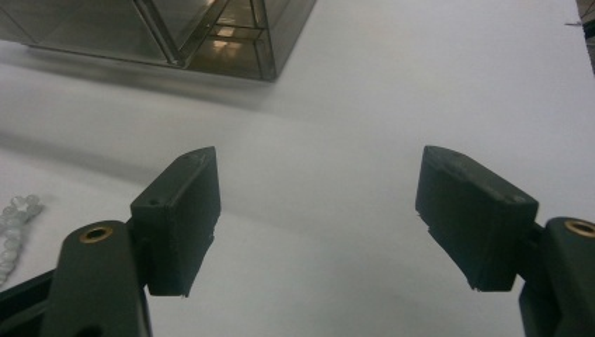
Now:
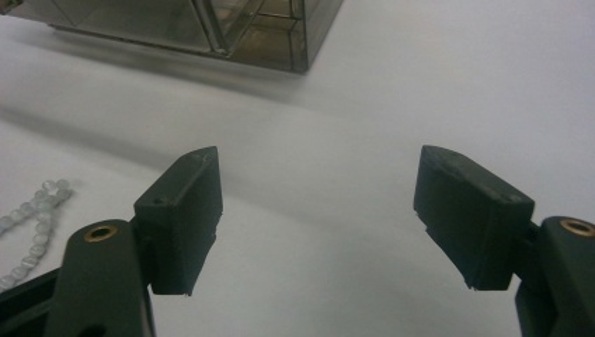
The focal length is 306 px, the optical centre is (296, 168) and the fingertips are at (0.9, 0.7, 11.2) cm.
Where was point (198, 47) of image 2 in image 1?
[156, 59]
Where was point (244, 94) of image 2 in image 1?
[216, 104]
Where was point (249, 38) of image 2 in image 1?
[210, 49]
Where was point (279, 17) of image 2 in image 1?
[244, 27]
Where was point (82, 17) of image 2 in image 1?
[43, 35]
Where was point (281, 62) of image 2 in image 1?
[250, 71]
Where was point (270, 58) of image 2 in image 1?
[239, 67]
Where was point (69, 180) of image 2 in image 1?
[40, 195]
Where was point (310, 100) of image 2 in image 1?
[282, 107]
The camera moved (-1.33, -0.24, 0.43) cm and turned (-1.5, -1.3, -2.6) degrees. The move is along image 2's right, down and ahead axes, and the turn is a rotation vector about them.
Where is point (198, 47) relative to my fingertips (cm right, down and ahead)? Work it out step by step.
Match in image 1: (156, 59)
Lens distortion: small
With the camera's turn undone = (156, 59) rotated by (1.5, 1.3, 2.6) degrees = (168, 45)
Parallax in x = 168 - 198 = -30 px
Pixels from centre = 168 - 296 = -128 px
Depth = (focal length * move right - pixels from centre * move ahead) / parallax = (306 * (-1.33) - (-128) * 0.43) / (-30) = (-406.98 - (-55.04)) / (-30) = -351.94 / (-30) = 11.7 cm
Right of the camera = (x - centre x) * depth / focal length = (198 - 296) * 11.7 / 306 = -3.7 cm
Down from the camera = (y - centre y) * depth / focal length = (47 - 168) * 11.7 / 306 = -4.6 cm
Offset = (right, down, depth) - fingertips = (-3.7, -4.6, 11.7) - (0.9, 0.7, 11.2) = (-4.6, -5.3, 0.5) cm
Is that point where the fingertips would close? no
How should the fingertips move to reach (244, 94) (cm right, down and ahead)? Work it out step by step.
Match in image 1: (216, 104)
Lens distortion: small
With the camera's turn undone = (216, 104) rotated by (1.5, 1.3, 2.6) degrees = (226, 93)
Parallax in x = 226 - 244 = -18 px
Pixels from centre = 226 - 296 = -70 px
Depth = (focal length * move right - pixels from centre * move ahead) / parallax = (306 * (-1.33) - (-70) * 0.43) / (-18) = (-406.98 - (-30.1)) / (-18) = -376.88 / (-18) = 20.9 cm
Right of the camera = (x - centre x) * depth / focal length = (244 - 296) * 20.9 / 306 = -3.6 cm
Down from the camera = (y - centre y) * depth / focal length = (94 - 168) * 20.9 / 306 = -5.1 cm
Offset = (right, down, depth) - fingertips = (-3.6, -5.1, 20.9) - (0.9, 0.7, 11.2) = (-4.5, -5.8, 9.7) cm
Is that point where the fingertips would close? no
